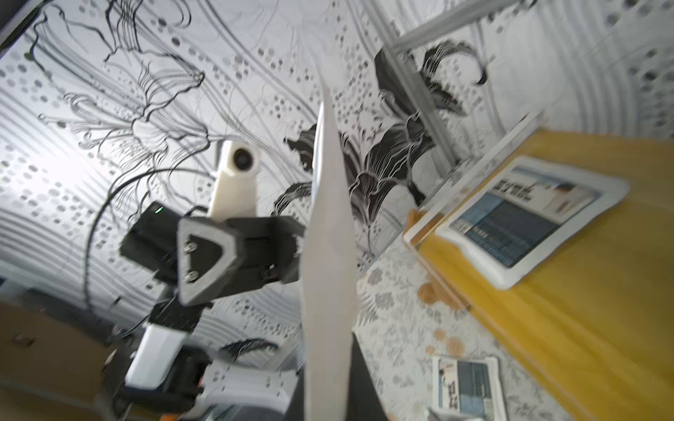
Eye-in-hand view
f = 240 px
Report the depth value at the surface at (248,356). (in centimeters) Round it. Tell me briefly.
Approximately 85 centimetres.
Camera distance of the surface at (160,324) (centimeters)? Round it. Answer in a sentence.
It's 34 centimetres away.
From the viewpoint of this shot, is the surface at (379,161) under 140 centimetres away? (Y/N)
Y
